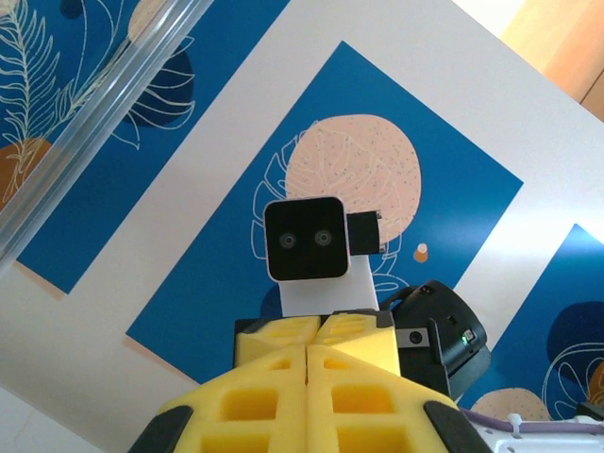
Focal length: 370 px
camera range to pixel (525, 60): 67.9 cm
3D distance between pixel (50, 369) and pixel (462, 351): 64.5 cm
pixel (203, 333) range from camera: 61.9 cm
